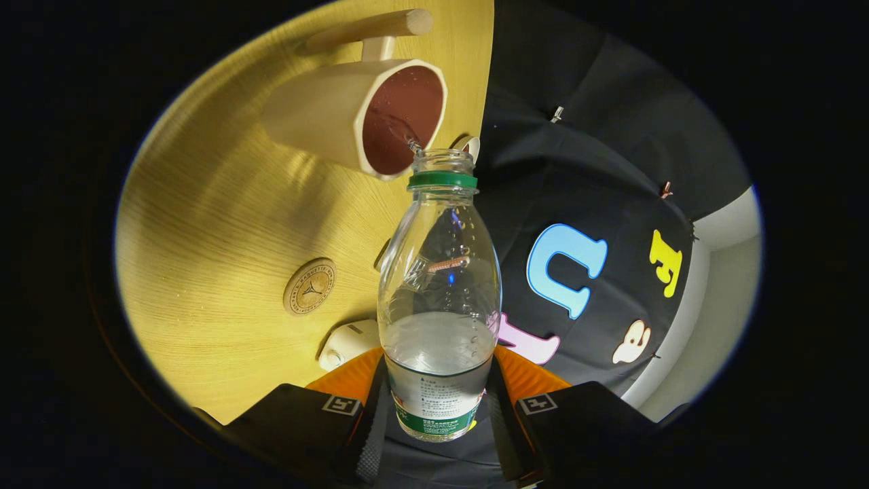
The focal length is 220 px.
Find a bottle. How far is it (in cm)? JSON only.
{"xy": [438, 296], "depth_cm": 9.3}
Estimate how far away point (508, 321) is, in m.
0.65
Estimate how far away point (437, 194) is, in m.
0.10
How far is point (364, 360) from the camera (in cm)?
11.3
